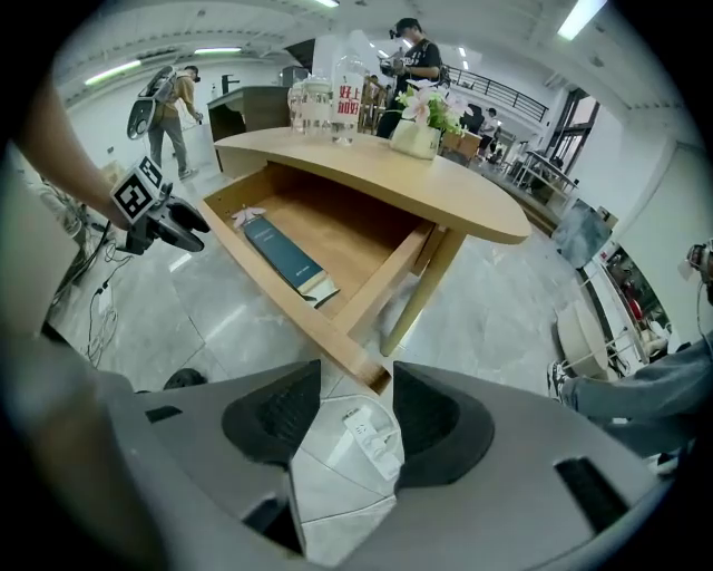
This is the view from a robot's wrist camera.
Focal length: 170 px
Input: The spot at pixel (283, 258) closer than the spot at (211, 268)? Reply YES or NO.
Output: YES
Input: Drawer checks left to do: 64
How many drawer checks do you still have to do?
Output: 64 drawer checks
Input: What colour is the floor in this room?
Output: The floor is grey.
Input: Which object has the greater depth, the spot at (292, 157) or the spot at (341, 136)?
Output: the spot at (341, 136)
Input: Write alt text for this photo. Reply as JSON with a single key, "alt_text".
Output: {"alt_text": "Fisheye view past dark gripper jaws towards a light wooden table with an open drawer, with flowers and bottles on top and people in the background."}
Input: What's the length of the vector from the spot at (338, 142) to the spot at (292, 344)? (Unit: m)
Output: 0.553 m
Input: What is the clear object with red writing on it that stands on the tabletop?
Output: A plastic bottle
